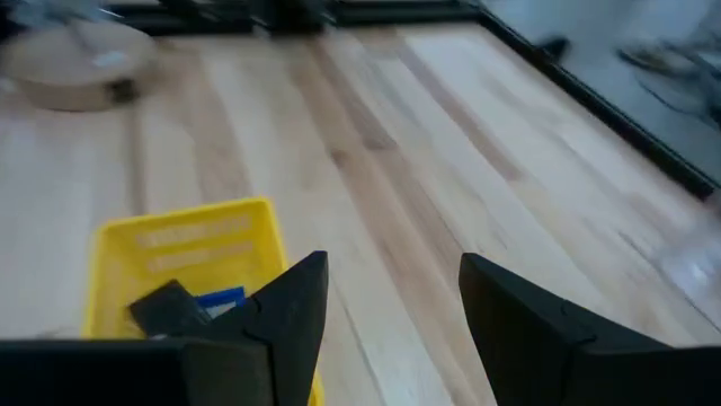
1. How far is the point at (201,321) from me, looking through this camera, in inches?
approximately 8.8 inches
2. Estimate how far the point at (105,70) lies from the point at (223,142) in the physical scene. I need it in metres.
approximately 0.148 metres
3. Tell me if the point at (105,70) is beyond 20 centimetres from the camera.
yes
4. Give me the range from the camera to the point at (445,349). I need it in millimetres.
approximately 274 millimetres
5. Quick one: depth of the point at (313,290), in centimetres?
approximately 8.4 centimetres
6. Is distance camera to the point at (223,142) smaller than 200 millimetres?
no
